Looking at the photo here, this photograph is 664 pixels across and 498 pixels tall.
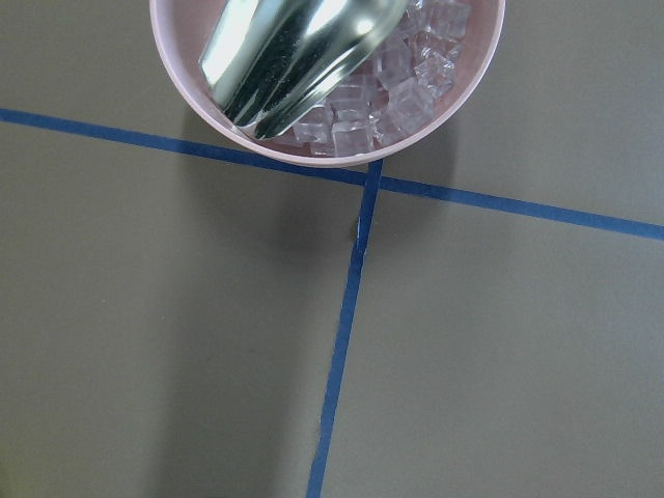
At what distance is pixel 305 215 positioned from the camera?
1.181 feet

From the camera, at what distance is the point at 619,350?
0.349 m

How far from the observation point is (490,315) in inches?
13.86

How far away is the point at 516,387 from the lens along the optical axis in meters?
0.348

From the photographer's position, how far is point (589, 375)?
13.69 inches

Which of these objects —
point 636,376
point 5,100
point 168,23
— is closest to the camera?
point 168,23

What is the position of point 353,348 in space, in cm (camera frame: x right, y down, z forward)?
(1.5, 7.4, 35.2)

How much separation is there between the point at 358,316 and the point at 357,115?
0.470 feet

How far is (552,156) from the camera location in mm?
360

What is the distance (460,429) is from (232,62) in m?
0.294

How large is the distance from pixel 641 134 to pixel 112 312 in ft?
1.373

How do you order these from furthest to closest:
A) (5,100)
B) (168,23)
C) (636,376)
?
(5,100) → (636,376) → (168,23)

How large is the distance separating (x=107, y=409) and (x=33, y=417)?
5.5cm

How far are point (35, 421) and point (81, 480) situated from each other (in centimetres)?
5.5

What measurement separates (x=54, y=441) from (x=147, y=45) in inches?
12.06

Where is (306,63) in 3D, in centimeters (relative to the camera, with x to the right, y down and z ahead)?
(-1.6, -11.3, 29.4)

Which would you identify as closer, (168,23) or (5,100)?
(168,23)

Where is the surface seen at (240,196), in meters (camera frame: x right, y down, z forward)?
(-0.070, -0.038, 0.362)

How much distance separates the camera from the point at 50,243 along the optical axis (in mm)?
362

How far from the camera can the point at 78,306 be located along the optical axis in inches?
14.10

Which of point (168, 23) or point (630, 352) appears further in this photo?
point (630, 352)

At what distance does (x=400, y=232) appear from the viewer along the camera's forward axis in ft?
1.173
